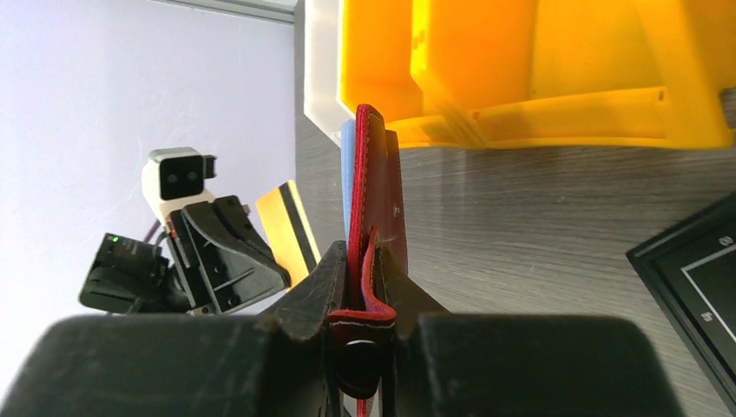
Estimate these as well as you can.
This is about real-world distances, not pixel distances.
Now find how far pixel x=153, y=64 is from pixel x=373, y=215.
79.7 cm

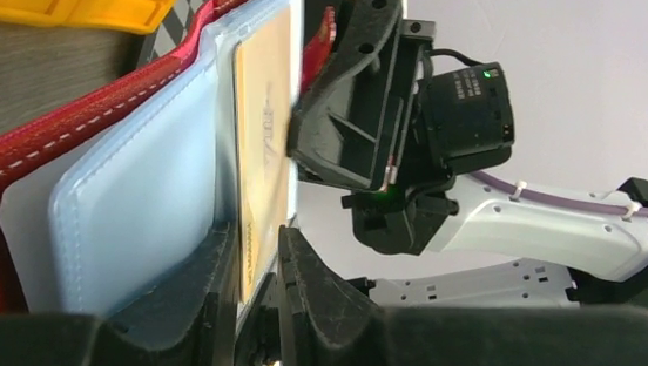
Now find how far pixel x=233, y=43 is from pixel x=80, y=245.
6.7 cm

